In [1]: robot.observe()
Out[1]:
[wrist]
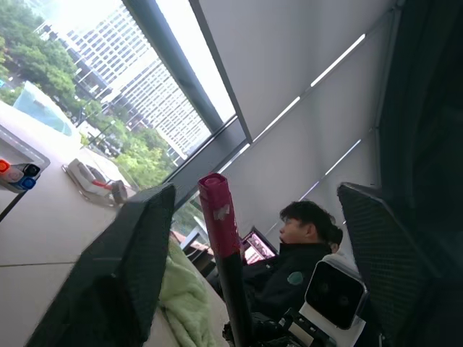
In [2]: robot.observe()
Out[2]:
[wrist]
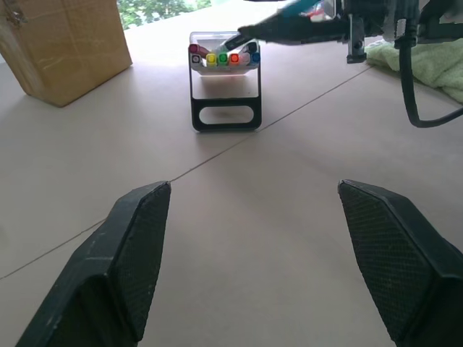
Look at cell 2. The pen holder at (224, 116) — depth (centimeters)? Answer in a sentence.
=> That's 34.0 cm.
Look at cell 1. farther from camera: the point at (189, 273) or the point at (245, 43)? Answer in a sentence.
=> The point at (245, 43) is further away.
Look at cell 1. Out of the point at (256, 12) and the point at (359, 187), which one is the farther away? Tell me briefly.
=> The point at (256, 12), I'd say.
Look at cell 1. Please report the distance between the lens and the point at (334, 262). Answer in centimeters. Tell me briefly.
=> Roughly 22.7 cm from the viewpoint.
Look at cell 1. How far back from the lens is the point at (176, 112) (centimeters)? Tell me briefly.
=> Close to 166.6 cm.
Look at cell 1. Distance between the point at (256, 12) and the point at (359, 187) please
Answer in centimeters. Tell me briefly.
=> Just about 111.2 cm.
